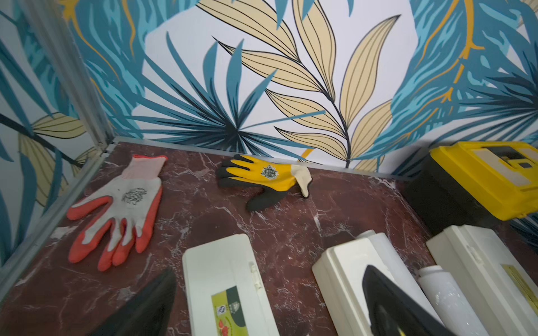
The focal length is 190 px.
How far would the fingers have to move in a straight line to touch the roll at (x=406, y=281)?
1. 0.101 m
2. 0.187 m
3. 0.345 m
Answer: 3
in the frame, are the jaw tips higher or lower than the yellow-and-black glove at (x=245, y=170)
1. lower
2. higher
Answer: 1
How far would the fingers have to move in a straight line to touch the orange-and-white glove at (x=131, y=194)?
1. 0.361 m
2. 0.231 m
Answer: 1
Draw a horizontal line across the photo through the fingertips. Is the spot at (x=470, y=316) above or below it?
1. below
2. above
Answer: 1
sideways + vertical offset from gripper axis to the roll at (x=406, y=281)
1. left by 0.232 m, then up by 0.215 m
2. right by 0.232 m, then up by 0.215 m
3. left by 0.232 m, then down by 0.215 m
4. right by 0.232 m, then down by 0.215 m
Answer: 4
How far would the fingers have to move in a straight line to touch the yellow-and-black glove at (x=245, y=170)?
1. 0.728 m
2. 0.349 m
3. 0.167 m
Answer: 2
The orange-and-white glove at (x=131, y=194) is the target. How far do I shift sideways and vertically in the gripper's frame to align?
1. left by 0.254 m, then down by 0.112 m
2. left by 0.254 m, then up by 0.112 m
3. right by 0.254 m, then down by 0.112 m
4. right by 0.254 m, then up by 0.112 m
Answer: 1
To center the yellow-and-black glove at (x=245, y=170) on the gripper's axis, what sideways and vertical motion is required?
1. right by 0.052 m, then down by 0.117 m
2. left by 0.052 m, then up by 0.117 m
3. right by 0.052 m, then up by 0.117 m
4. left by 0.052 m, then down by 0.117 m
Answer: 4
